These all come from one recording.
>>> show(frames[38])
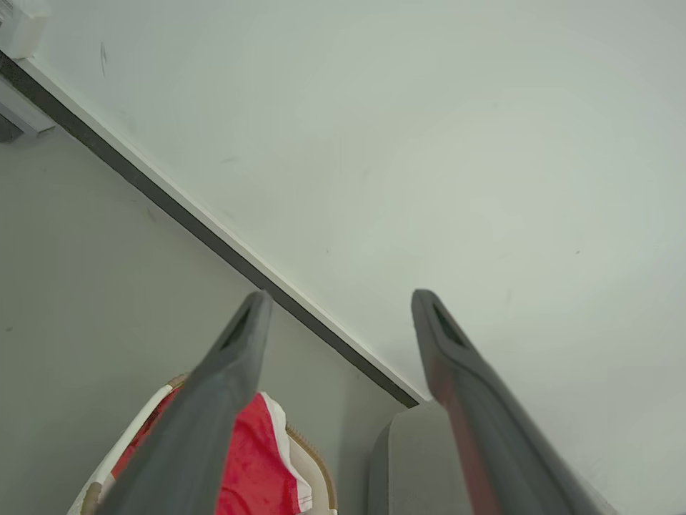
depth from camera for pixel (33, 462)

364 mm, roughly.

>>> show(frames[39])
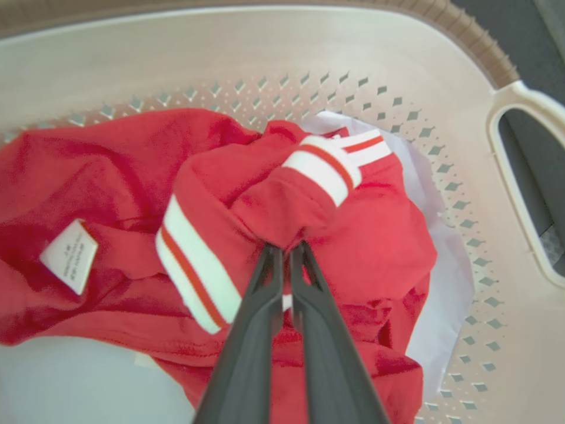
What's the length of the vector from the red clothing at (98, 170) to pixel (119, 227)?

Estimated: 29 mm.

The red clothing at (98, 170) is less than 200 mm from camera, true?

yes

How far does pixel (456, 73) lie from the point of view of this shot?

Approximately 150 mm.

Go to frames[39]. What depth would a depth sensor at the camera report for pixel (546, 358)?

Roughly 137 mm from the viewpoint.

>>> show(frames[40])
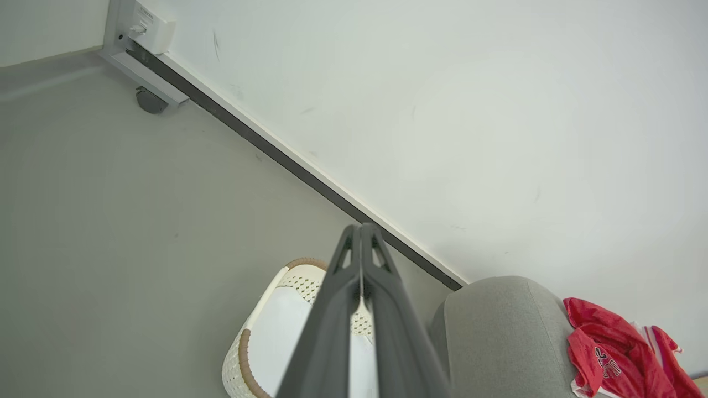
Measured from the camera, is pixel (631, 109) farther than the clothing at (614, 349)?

yes

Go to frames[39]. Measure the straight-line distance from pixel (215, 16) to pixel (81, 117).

Roughly 81 mm in a straight line.

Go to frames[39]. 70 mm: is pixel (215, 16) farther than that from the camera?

yes

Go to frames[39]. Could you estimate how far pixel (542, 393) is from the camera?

Its depth is about 131 mm.

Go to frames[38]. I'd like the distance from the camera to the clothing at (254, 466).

It's about 428 mm away.

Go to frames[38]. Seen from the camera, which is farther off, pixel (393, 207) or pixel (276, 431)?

Pixel (393, 207), I'd say.

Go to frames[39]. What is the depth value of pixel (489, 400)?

Looks like 146 mm.

